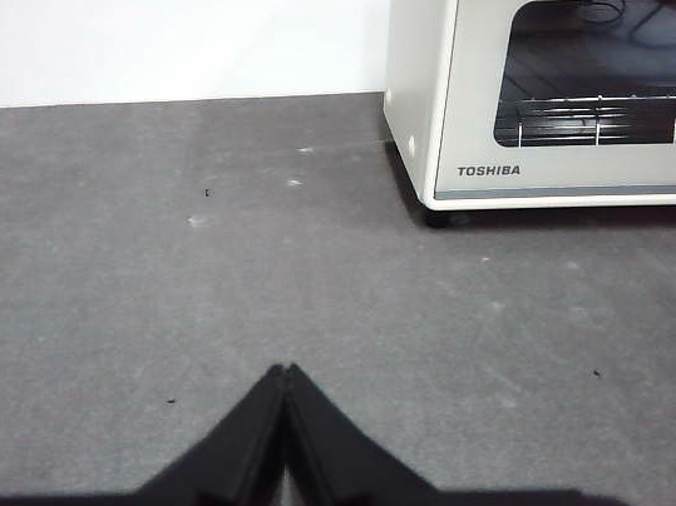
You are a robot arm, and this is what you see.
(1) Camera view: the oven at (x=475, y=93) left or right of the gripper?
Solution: right
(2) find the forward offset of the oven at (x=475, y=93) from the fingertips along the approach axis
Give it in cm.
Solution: ~26.3 centimeters
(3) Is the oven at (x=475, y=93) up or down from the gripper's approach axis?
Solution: up
